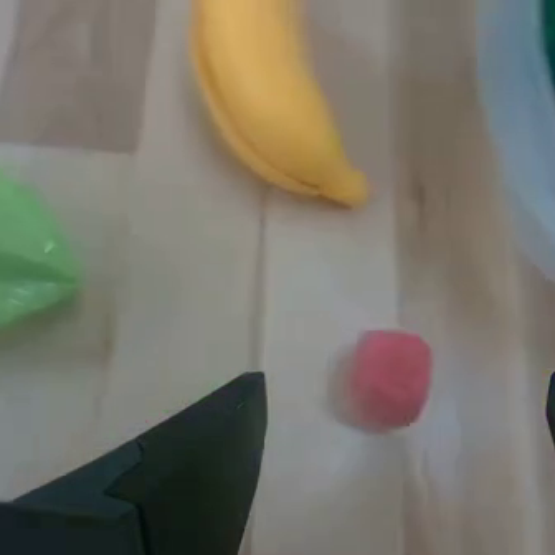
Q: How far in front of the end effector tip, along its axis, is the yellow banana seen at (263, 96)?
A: Close to 3.0 inches.
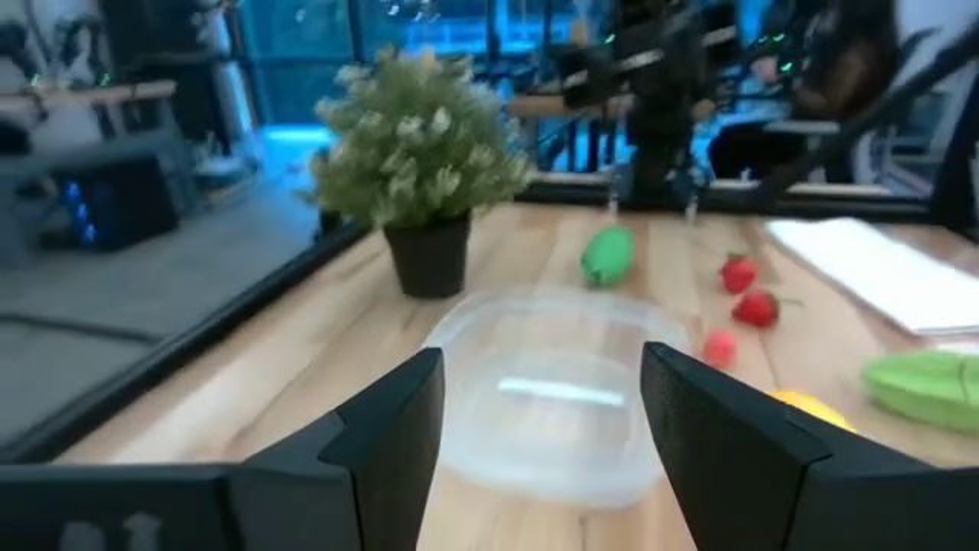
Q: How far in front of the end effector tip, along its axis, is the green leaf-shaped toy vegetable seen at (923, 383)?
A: Close to 6.7 inches.
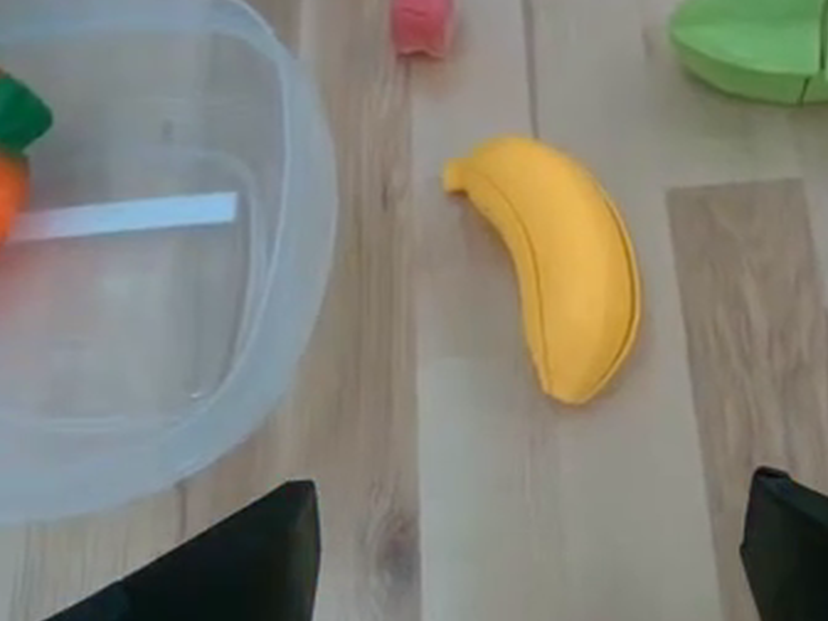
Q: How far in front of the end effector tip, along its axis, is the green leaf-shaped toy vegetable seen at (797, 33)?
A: Close to 7.0 inches.
